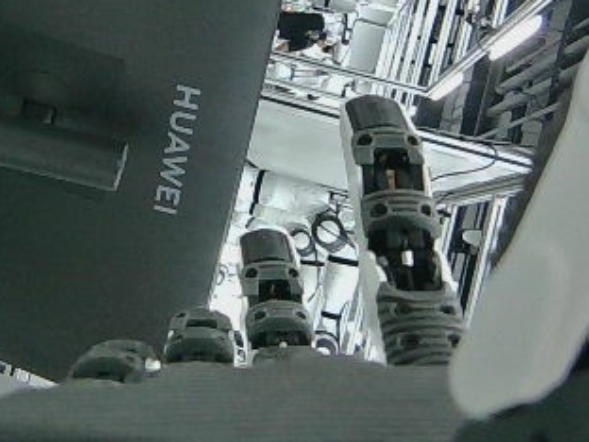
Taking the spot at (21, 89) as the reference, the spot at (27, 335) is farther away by 0.119 m.
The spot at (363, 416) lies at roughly 0.096 m from the camera.
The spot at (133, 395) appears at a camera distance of 0.100 m.
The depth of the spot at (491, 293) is 0.086 m.
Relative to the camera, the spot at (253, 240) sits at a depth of 0.253 m.
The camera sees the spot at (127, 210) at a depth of 0.682 m.
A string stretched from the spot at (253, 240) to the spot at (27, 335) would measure 0.573 m.
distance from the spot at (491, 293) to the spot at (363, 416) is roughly 0.021 m
